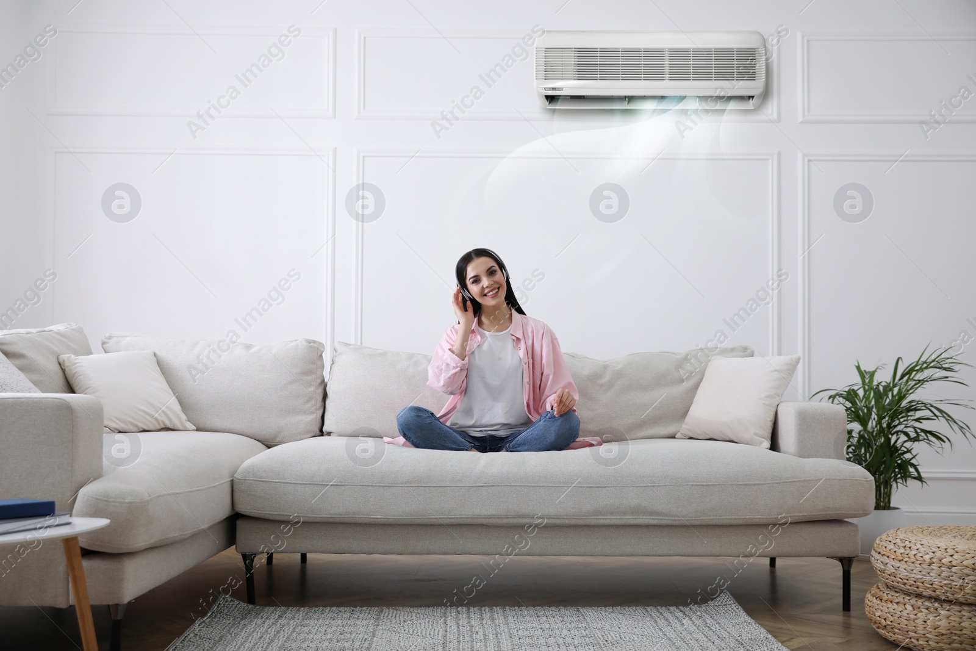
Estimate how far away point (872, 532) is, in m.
2.848
